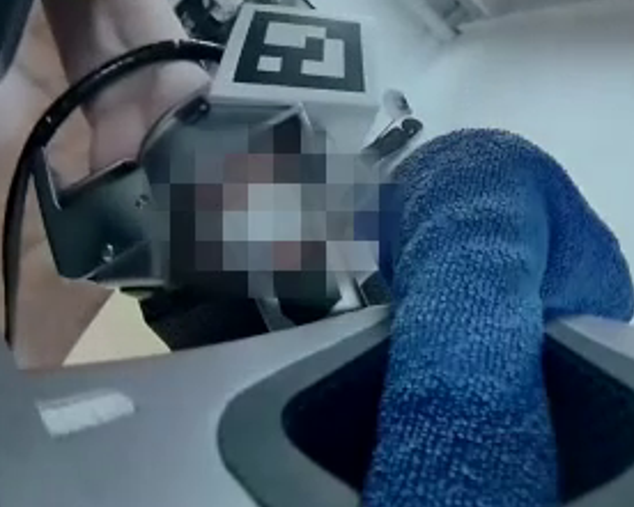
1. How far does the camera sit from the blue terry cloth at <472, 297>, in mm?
81 millimetres.
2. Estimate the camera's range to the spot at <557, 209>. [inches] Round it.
3 inches.
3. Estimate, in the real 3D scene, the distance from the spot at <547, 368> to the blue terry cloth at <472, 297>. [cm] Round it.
3 centimetres.
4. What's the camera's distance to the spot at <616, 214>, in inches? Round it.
33 inches.
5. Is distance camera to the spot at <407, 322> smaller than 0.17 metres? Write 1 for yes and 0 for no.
1
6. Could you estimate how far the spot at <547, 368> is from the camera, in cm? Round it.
8 centimetres.
